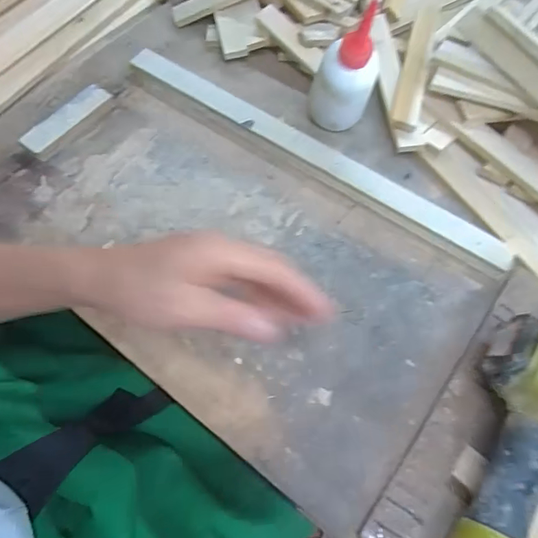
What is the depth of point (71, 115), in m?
0.49
